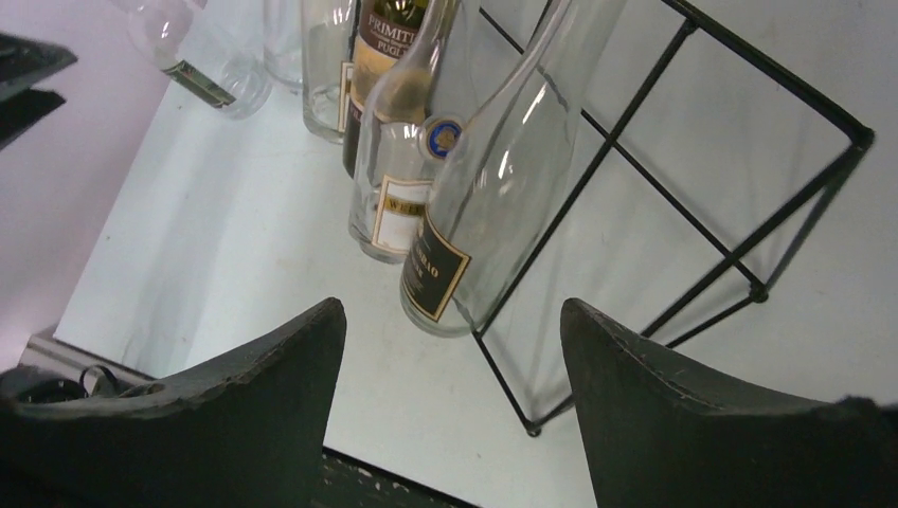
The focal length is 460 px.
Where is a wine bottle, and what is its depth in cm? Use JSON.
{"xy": [500, 180], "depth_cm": 27.1}
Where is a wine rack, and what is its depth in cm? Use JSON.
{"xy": [843, 121], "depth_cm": 15.5}
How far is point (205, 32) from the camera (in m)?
0.550
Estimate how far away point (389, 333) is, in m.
0.438
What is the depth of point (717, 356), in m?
0.326
